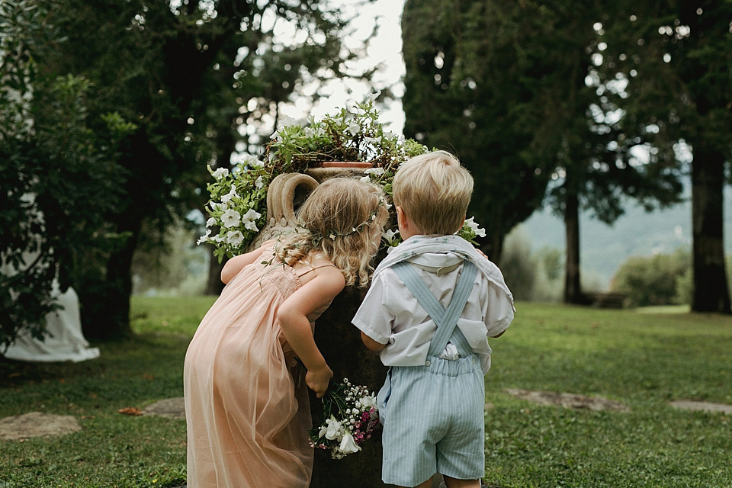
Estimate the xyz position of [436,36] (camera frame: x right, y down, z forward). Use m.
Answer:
(1.99, -5.83, 18.16)

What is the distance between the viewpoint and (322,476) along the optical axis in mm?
3172

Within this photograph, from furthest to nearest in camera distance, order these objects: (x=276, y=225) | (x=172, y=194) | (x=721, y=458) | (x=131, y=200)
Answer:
(x=172, y=194), (x=131, y=200), (x=721, y=458), (x=276, y=225)

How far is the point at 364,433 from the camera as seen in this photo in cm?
285

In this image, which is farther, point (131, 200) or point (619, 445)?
point (131, 200)

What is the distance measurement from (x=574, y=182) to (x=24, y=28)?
1672cm

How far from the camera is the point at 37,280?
6762mm

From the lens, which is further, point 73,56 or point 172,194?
point 172,194

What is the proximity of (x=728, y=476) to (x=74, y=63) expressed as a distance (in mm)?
9403

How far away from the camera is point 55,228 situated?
22.3 ft

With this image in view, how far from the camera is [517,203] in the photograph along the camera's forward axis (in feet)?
71.6

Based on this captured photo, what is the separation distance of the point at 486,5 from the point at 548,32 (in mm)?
1565

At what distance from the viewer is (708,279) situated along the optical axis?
1582 centimetres

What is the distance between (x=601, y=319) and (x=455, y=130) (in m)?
7.13

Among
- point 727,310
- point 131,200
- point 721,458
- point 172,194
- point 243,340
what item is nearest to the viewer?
point 243,340

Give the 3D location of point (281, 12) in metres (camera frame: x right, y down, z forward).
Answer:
(-1.26, -3.46, 9.65)

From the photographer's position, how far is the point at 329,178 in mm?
3291

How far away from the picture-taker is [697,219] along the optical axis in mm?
16062

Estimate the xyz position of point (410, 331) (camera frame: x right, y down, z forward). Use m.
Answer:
(0.17, 0.34, 2.52)

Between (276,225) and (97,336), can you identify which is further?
(97,336)

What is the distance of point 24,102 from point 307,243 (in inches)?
201

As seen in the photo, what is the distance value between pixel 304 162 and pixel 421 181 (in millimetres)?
1014

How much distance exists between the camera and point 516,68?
52.8 feet
